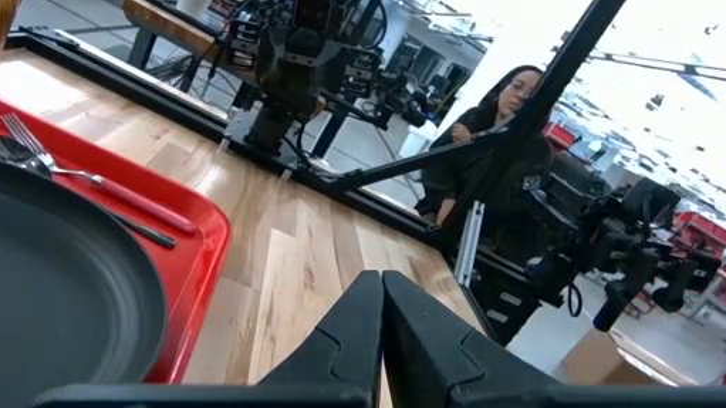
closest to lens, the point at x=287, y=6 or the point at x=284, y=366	the point at x=284, y=366
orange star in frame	no
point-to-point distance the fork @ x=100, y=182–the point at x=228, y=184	19.2 cm
